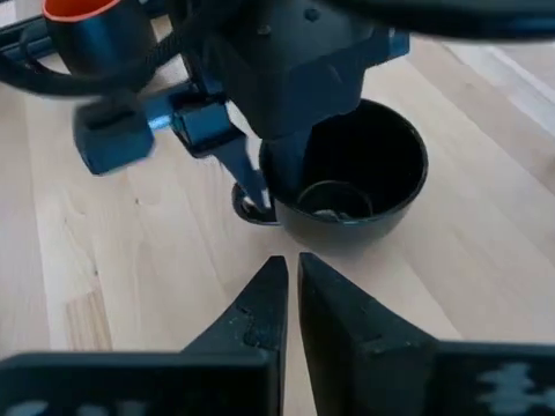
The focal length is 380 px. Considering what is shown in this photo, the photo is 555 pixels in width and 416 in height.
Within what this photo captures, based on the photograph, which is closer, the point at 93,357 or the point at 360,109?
the point at 93,357

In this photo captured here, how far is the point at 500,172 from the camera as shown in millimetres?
341

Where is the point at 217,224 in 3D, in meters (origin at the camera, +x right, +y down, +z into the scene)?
(-0.054, 0.015, 0.334)

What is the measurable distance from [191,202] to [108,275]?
9.6cm

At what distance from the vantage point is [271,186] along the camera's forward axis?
0.248m

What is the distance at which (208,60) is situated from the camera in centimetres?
16.7

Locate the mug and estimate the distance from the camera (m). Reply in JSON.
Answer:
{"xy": [350, 173], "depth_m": 0.320}

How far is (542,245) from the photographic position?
0.303 m

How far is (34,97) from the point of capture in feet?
1.490

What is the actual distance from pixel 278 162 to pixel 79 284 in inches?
8.16

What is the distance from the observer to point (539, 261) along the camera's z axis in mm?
296

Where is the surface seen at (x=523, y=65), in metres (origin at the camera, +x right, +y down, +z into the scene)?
(0.259, -0.151, 0.410)

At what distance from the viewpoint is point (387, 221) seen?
0.775 ft

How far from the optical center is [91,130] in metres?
0.159

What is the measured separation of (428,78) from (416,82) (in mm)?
15

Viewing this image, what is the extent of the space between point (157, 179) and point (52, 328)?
15.9 cm

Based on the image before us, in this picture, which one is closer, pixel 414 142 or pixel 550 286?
pixel 414 142

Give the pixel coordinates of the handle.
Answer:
[254,213]

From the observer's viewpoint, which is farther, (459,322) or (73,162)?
(73,162)
